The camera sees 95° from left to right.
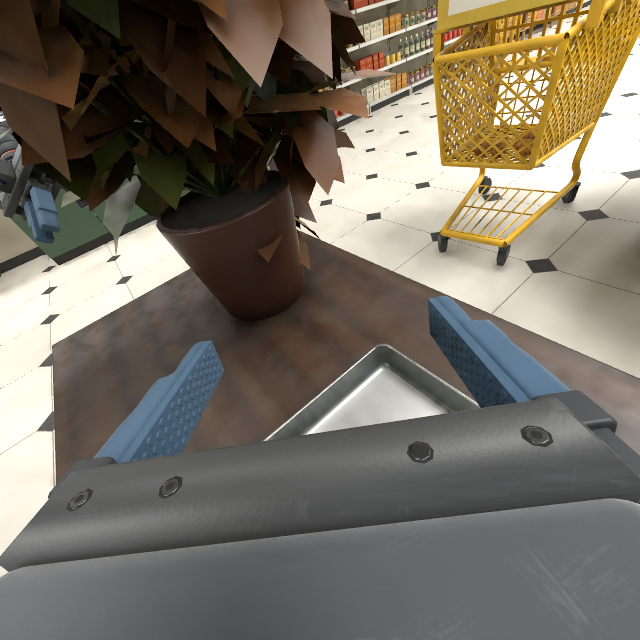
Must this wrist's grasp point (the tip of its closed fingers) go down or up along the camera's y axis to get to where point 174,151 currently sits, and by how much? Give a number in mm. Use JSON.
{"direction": "up", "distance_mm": 144}

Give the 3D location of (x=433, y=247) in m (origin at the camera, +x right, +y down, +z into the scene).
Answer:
(0.719, -0.459, 1.861)

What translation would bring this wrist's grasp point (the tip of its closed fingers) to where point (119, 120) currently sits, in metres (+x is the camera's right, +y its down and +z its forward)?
(-0.134, -0.142, 0.044)

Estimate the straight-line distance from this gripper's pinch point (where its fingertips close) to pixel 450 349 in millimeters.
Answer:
62

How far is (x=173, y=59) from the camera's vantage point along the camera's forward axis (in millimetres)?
161

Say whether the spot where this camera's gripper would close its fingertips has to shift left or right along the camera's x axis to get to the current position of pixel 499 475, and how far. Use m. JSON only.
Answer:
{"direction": "right", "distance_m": 0.030}

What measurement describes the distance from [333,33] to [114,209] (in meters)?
0.25

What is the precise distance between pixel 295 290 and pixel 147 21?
0.24 meters

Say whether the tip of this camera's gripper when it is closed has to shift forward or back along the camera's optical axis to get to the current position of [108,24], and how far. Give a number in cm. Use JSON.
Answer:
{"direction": "back", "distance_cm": 2.8}

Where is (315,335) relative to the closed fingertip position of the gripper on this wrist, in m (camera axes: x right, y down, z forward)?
(-0.005, 0.008, 0.165)

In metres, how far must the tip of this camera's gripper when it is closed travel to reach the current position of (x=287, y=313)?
0.21

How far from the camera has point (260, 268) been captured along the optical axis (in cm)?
29.9

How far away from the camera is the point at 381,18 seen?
463.5 cm

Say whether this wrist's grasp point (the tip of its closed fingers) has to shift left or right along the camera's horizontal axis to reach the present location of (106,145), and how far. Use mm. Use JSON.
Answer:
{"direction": "left", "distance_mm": 168}

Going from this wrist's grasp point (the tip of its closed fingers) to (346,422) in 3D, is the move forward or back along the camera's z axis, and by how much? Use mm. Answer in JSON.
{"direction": "forward", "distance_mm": 85}

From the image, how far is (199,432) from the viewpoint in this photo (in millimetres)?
265

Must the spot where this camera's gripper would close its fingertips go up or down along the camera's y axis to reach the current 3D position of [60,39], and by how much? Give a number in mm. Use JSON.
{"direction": "up", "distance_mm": 126}

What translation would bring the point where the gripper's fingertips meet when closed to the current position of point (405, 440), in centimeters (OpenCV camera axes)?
(1.7, 1.5, -9.4)

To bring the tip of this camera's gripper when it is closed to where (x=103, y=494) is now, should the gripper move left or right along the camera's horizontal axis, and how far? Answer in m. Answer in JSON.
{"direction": "left", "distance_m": 0.046}

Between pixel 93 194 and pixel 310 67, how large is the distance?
0.825 feet
